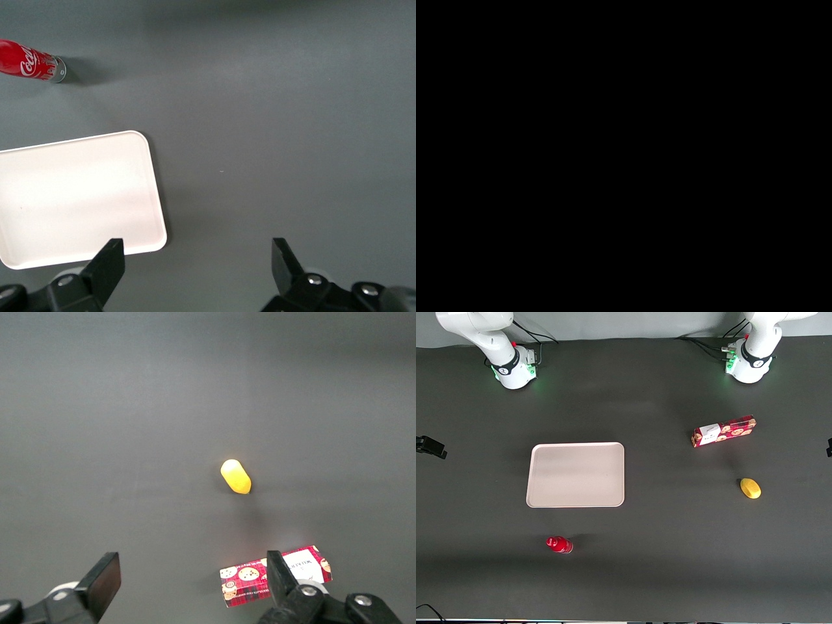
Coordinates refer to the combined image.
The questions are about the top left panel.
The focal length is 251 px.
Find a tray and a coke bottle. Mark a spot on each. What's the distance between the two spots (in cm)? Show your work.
Tray: pixel (79, 196), depth: about 53.7 cm
Coke bottle: pixel (29, 68), depth: about 40.7 cm
Offset in the image plane: about 23.0 cm
Depth offset = 53.7 - 40.7 = 13.0 cm
Distance = sqrt(offset in the image plane^2 + depth offset^2) = sqrt(23.0^2 + 13.0^2) = 26.4 cm
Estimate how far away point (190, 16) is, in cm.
47.7
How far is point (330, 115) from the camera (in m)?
0.507
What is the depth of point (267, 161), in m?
0.523
